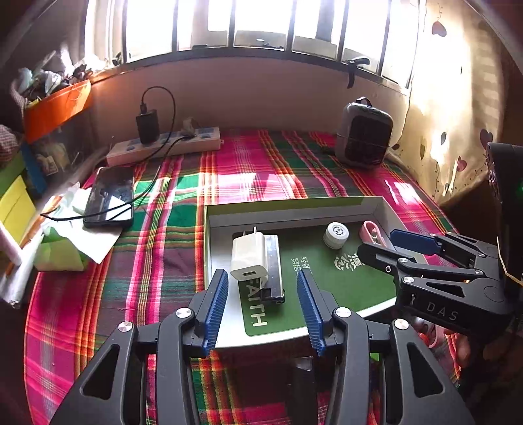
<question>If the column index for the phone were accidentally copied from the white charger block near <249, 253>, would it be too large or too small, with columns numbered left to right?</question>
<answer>Too large</answer>
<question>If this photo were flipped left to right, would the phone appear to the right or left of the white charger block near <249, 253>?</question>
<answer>Right</answer>
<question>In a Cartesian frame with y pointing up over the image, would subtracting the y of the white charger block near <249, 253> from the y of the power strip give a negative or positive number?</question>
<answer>Positive</answer>
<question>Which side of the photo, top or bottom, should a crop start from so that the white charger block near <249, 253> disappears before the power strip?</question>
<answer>Bottom</answer>
